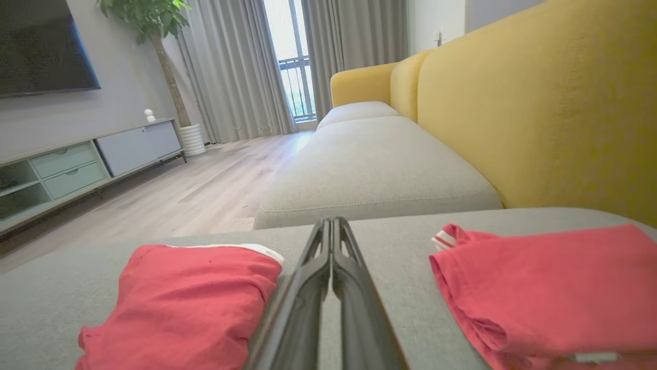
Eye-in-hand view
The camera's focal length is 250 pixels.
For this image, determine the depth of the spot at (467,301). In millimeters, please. approx. 202 mm
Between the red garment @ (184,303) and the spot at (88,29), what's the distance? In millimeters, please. approx. 3310 mm
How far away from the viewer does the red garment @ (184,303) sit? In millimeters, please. approx. 210 mm
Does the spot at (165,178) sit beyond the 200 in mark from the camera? nope
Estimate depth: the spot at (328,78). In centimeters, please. approx. 332.4 cm
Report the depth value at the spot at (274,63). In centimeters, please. approx. 331.6 cm
